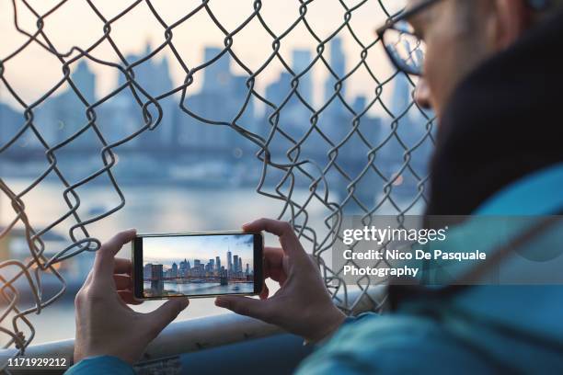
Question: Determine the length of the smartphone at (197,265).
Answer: around 5.6 inches

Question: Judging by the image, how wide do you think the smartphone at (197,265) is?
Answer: 2.8 inches or so.

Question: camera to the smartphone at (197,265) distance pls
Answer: Roughly 39.7 inches from the viewpoint.

